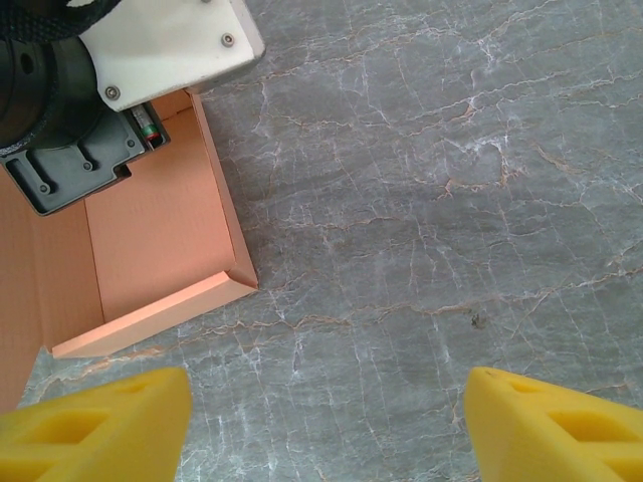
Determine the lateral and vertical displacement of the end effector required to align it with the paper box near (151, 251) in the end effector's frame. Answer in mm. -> 111mm to the left, 44mm down.
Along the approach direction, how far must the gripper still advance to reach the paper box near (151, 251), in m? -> 0.151m.
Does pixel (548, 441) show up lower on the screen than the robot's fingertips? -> Yes.
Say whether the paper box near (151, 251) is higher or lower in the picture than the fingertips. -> Higher.
